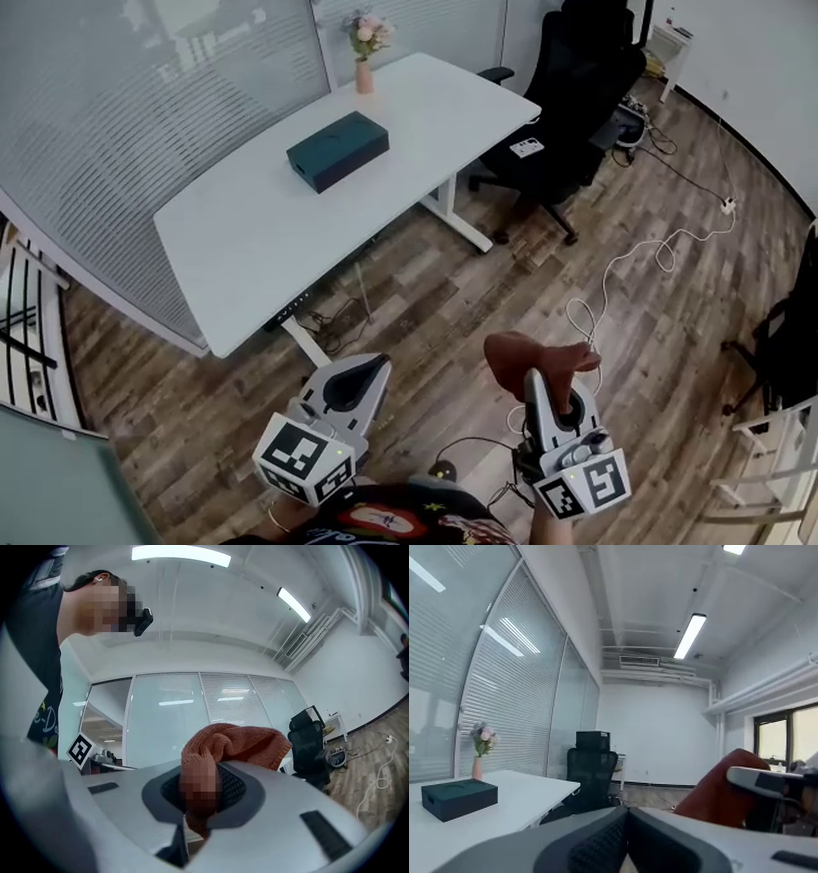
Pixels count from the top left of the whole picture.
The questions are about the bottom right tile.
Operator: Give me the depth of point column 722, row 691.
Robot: Estimated at 3.67 meters.
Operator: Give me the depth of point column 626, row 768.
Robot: Estimated at 3.98 meters.
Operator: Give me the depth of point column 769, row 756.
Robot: Estimated at 2.34 meters.
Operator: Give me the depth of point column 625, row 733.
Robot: Estimated at 4.14 meters.
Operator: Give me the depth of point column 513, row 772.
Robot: Estimated at 1.07 meters.
